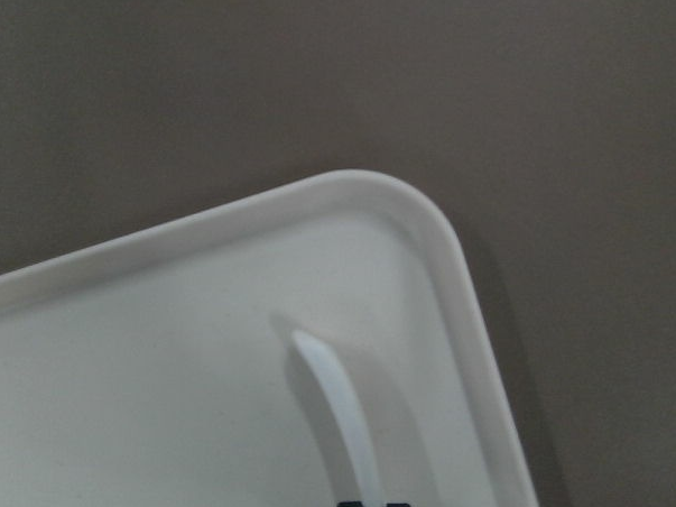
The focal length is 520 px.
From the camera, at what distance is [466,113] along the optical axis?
0.557ft

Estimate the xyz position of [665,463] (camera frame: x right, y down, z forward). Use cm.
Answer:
(10.2, 6.6, 16.2)

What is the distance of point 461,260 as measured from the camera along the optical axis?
0.157 m

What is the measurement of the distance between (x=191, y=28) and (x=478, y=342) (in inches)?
5.50

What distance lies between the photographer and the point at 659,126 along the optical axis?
167 millimetres

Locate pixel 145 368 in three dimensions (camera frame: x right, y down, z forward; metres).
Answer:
(-0.063, 0.038, 0.170)

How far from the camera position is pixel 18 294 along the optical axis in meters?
0.171

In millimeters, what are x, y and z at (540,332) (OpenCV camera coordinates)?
(64, 25, 166)

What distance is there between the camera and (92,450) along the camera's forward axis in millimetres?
170

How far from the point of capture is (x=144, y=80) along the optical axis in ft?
0.578

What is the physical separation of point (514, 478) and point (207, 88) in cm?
15.8

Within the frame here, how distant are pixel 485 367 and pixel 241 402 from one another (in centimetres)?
7.8

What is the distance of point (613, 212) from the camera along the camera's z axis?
16.6 cm

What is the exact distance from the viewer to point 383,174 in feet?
0.559

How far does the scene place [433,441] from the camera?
0.537 feet

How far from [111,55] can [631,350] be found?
196 mm

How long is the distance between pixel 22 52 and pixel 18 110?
0.020 metres

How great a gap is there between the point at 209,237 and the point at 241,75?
55 millimetres
